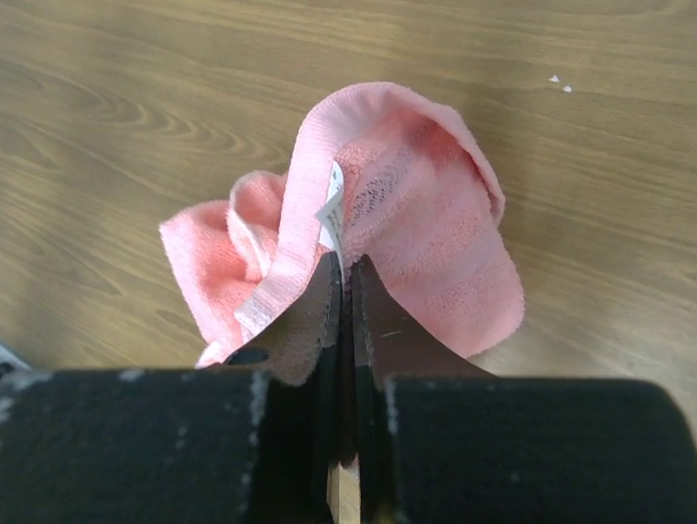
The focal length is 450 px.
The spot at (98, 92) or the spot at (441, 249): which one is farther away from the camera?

The spot at (98, 92).

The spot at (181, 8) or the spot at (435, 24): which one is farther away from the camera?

The spot at (181, 8).

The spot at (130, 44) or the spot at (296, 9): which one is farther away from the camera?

The spot at (130, 44).

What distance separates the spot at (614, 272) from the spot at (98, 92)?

~50.1 centimetres.

